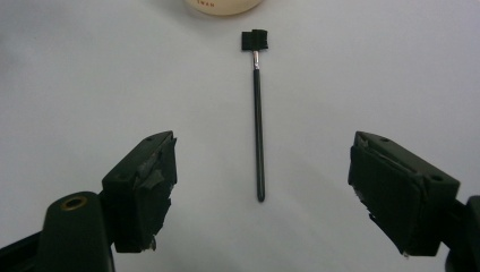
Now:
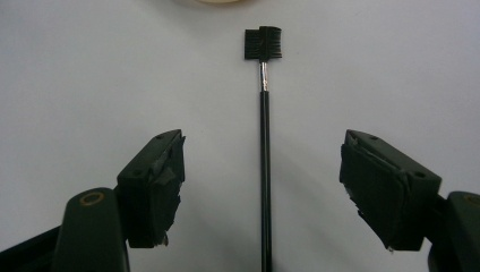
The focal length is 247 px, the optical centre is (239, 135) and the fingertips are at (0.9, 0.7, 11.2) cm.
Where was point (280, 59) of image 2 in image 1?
[267, 50]
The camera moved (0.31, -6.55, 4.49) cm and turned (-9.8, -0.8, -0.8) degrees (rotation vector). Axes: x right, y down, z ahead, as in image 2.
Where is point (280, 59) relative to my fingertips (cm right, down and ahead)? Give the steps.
In image 1: (267, 50)
Lens distortion: small
Without the rotation = (267, 50) rotated by (9.8, 0.8, 0.8) degrees = (274, 0)
Shift in y = 0 - 59 = -59 px
Pixels from centre = 0 - 135 = -135 px
Depth = (focal length * move down - pixels from centre * move ahead) / shift = (247 * (-6.55) - (-135) * 4.49) / (-59) = (-1617.85 - (-606.15)) / (-59) = -1011.7 / (-59) = 17.1 cm
Right of the camera = (x - centre x) * depth / focal length = (280 - 239) * 17.1 / 247 = 2.8 cm
Down from the camera = (y - centre y) * depth / focal length = (59 - 135) * 17.1 / 247 = -5.3 cm
Offset = (right, down, depth) - fingertips = (2.8, -5.3, 17.1) - (0.9, 0.7, 11.2) = (1.9, -6.0, 5.9) cm
Is that point where the fingertips would close? no
